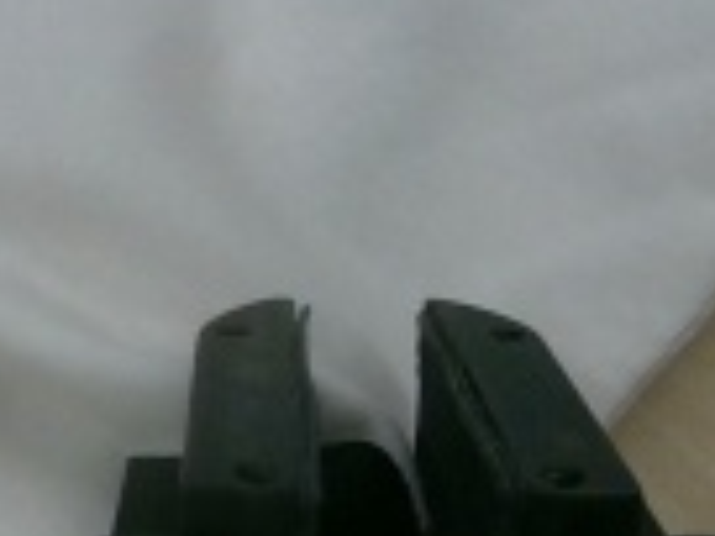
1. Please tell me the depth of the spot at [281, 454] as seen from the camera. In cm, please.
8 centimeters
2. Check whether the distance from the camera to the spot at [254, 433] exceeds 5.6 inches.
No
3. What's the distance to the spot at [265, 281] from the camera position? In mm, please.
110 millimeters
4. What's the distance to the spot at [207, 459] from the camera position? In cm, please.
8 centimeters
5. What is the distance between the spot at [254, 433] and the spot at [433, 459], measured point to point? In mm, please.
18 millimeters
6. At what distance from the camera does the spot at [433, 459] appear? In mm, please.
91 millimeters
